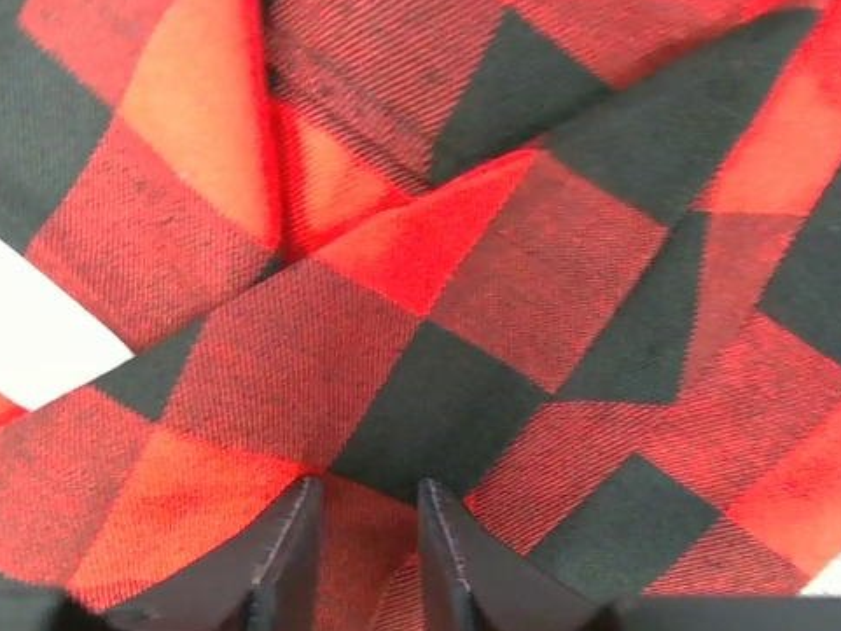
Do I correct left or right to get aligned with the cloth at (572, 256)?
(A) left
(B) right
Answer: B
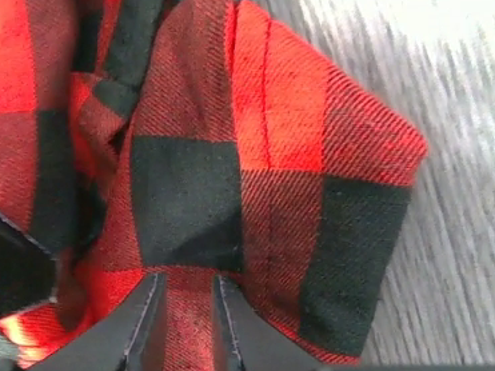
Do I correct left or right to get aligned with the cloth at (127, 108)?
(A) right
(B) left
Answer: B
